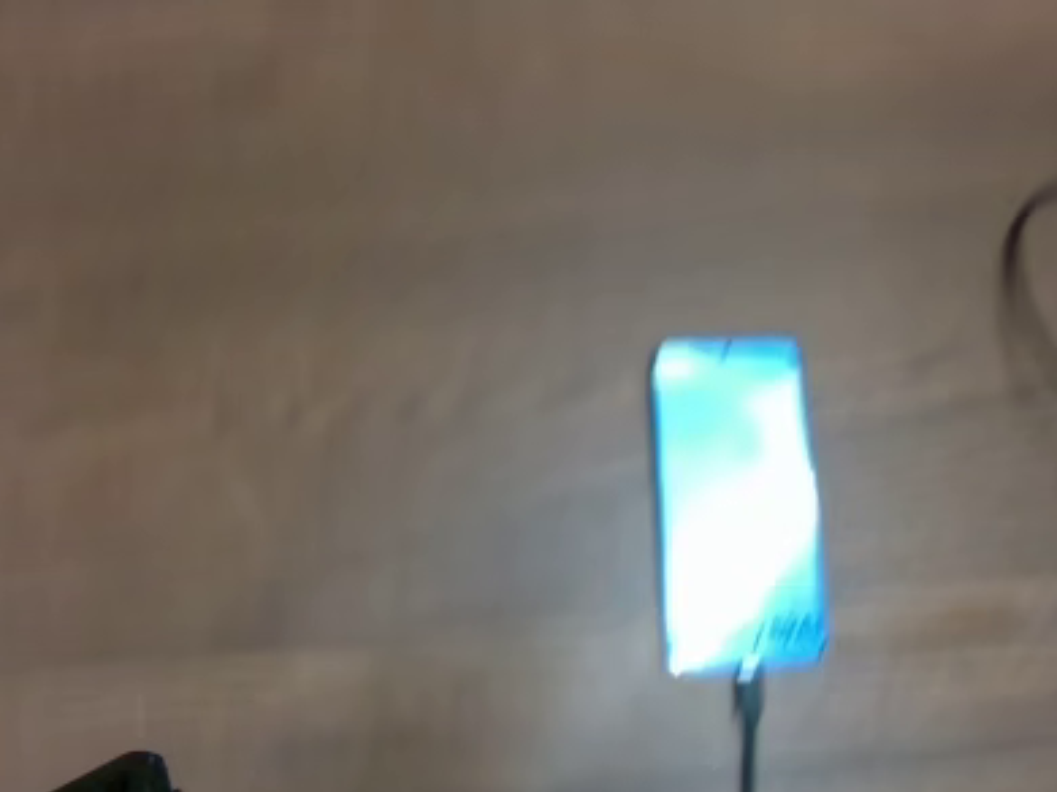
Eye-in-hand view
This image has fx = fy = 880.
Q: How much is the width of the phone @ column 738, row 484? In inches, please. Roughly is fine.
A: My estimate is 3 inches.
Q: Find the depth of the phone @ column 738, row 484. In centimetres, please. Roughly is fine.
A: I'd say 43 centimetres.
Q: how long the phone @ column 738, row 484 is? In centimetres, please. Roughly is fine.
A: Looks like 16 centimetres.
